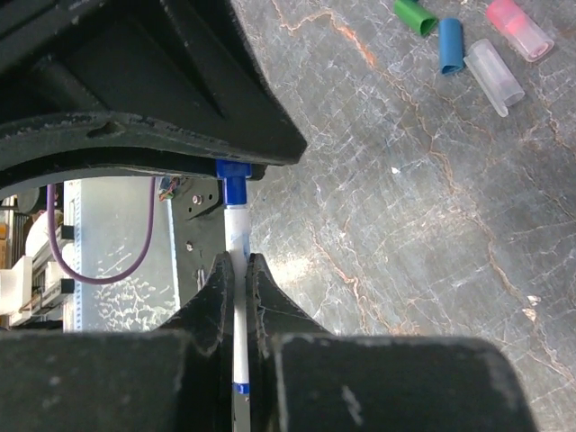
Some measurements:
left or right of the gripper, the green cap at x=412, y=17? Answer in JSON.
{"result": "right"}
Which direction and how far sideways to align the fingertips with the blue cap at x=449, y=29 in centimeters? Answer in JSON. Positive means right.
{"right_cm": 12.1}
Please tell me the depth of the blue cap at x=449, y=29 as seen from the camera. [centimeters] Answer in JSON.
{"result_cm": 22.8}
